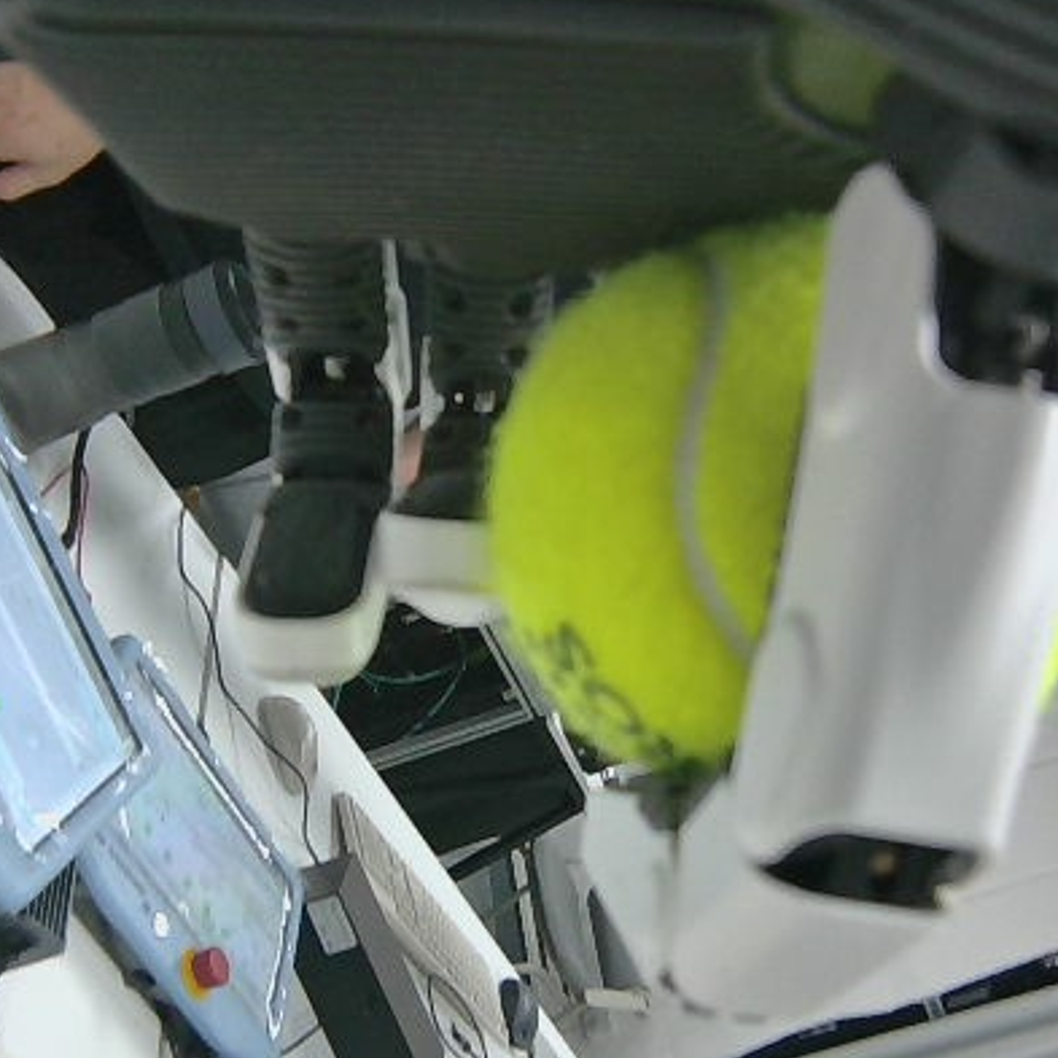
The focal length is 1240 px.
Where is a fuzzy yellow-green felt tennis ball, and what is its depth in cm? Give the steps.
Pixel: (642, 469)
Edge pixels: (596, 744), (678, 252)
Size in pixels = √((678 − 596)² + (744 − 252)²) = 499 px
Real size ≈ 4.6 cm
Depth = focal length × real size / size in pixels = 1240 × 4.6 / 499 = 11.4 cm
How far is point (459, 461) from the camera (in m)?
0.19
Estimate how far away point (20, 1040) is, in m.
0.70
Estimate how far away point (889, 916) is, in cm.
9.7
